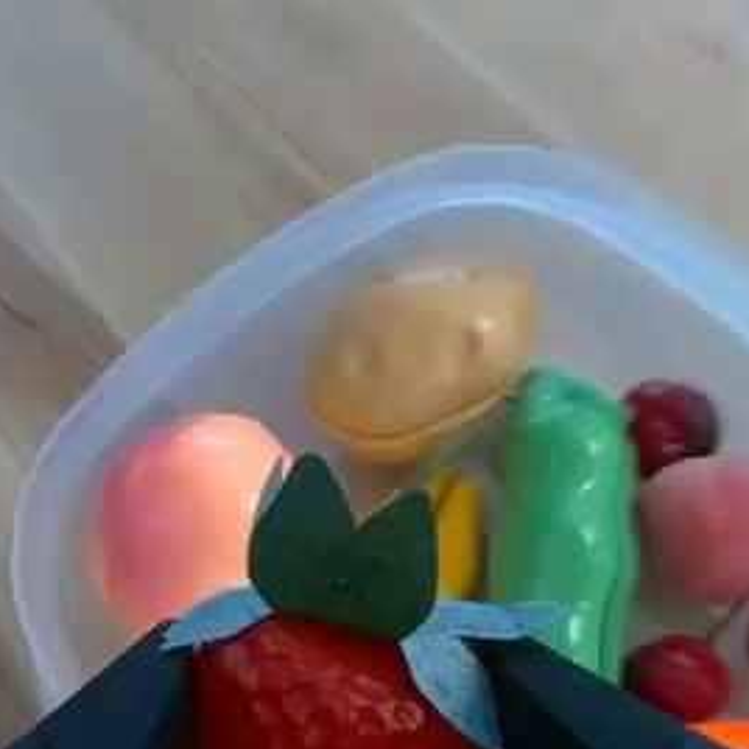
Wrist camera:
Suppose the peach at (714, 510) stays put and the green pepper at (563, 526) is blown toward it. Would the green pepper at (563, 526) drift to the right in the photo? Yes.
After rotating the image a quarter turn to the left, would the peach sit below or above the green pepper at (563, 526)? Above.
